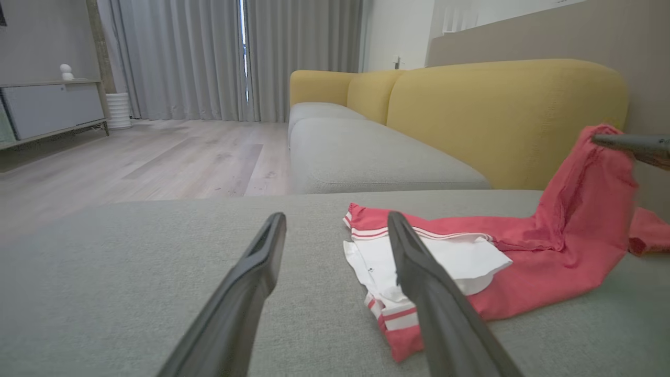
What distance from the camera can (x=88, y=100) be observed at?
81.19 inches

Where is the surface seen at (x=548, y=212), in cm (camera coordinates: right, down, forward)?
(27.2, 1.7, 31.6)

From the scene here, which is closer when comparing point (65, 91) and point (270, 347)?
point (270, 347)

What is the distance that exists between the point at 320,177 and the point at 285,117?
314.2cm

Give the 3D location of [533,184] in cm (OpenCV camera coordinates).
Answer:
(55.5, -4.3, 69.9)

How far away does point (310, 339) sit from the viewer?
0.196 m

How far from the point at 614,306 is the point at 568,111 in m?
0.587

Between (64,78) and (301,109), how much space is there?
2.060 meters

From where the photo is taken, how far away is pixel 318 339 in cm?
19.6

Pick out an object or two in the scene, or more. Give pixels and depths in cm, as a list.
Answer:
- garment (549, 262): 27.9 cm

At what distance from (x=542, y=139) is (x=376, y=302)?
28.47 inches

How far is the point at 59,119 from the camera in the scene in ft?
5.778

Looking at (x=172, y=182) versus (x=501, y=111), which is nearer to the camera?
(x=501, y=111)

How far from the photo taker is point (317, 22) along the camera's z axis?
3150 mm

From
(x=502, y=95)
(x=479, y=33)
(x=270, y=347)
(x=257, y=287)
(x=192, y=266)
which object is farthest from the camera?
(x=479, y=33)

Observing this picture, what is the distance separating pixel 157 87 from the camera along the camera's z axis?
315.2cm

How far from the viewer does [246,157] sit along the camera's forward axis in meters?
1.924

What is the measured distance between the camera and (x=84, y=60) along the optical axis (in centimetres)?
238.4
